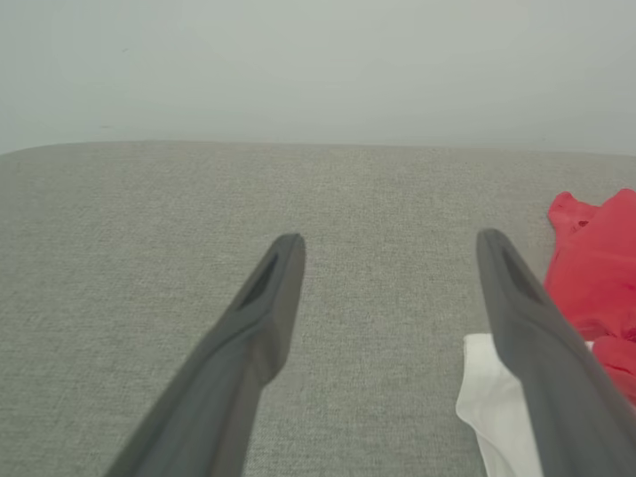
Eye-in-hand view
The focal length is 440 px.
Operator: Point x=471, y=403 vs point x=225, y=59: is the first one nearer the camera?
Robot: Yes.
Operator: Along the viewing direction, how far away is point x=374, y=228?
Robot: Approximately 31.9 cm.
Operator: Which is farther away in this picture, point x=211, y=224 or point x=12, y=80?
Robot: I think point x=12, y=80.
